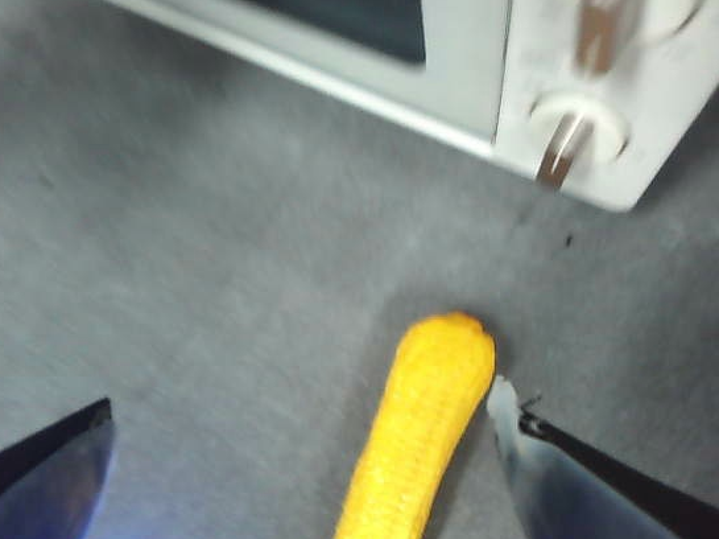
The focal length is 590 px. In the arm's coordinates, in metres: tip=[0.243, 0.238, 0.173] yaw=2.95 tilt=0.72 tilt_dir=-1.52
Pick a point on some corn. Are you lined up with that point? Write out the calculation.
Corn: pixel (418, 448)
Going straight down, the gripper lands at: (370, 458)
Offset right in the picture ≈ 0.022 m
Offset up in the picture ≈ 0.003 m
Picture right, in the arm's axes = (cos(yaw), sin(yaw)) = (cos(2.95), sin(2.95)) = (-0.982, 0.190)
Picture up, in the arm's axes = (-sin(yaw), cos(yaw)) = (-0.190, -0.982)
Move = offset right × picture right + offset up × picture up = 0.022 × (-0.982, 0.190) + 0.003 × (-0.190, -0.982) = (-0.022, 0.001) m
Target = tip + move = (0.243, 0.238) + (-0.022, 0.001) = (0.221, 0.239) m
Distance to move = √((-0.022)² + 0.001²) = 0.022 m
Lined up (within 0.02 m)? 0.022 ≥ 0.02, so no
